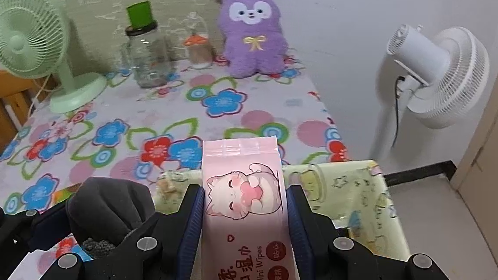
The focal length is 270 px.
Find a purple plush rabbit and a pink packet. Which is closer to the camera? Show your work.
Purple plush rabbit: at (250, 18), depth: about 53.5 cm
Pink packet: at (245, 252), depth: about 10.5 cm
Comparison: 10.5 < 53.5
Closer to the camera: pink packet
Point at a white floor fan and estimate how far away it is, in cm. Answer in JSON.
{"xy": [446, 79], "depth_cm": 50.5}
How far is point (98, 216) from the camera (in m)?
0.114
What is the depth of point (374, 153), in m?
0.961
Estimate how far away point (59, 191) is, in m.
0.317
